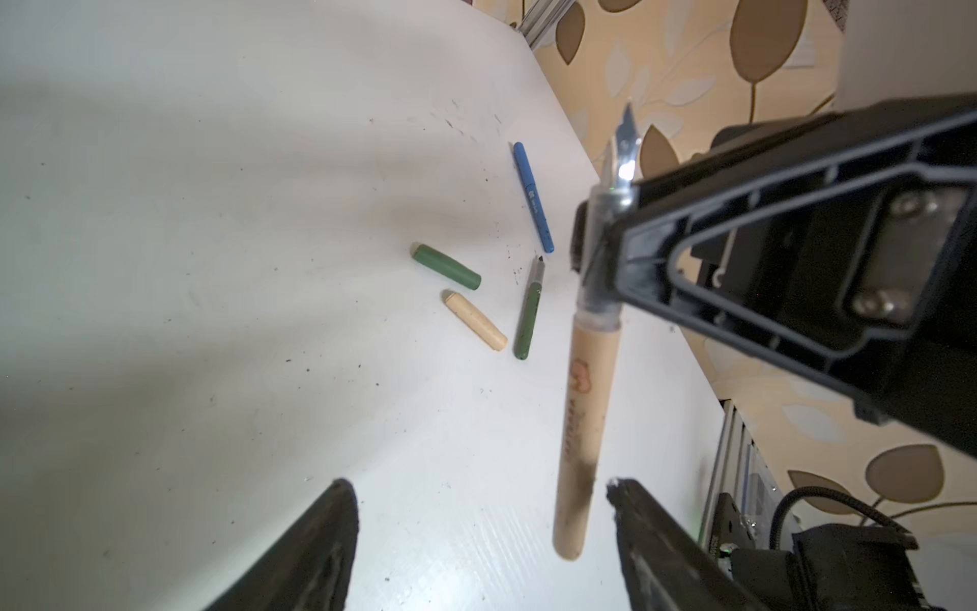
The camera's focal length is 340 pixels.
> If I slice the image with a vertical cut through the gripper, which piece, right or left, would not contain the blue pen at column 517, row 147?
left
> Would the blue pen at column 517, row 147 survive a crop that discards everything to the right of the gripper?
no
